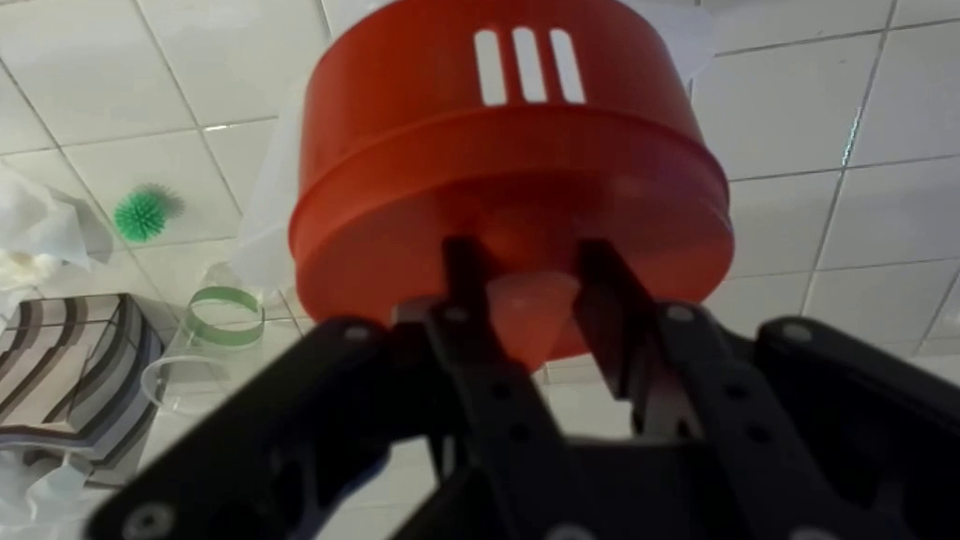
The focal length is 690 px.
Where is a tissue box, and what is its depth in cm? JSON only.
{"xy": [55, 400], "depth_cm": 55.0}
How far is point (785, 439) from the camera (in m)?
0.09
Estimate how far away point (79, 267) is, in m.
0.60
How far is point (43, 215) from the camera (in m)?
0.54
